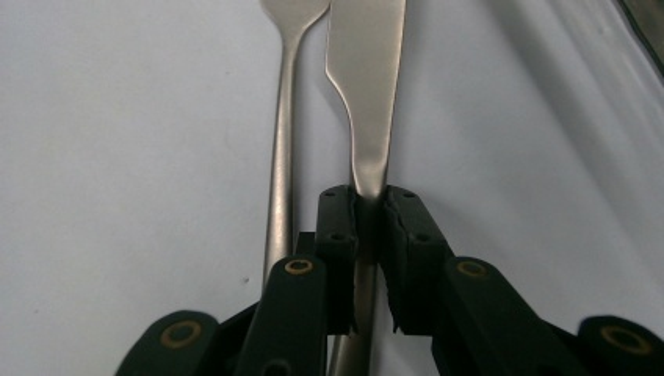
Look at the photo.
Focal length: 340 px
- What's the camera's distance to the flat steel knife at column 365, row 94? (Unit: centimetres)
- Around 9.5 centimetres
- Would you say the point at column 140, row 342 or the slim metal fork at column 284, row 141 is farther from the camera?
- The slim metal fork at column 284, row 141
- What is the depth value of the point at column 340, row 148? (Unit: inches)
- Around 4.0 inches
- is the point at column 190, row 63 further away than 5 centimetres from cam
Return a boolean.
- True
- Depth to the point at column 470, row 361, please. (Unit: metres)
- Around 0.057 metres
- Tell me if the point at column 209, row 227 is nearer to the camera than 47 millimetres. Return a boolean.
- False
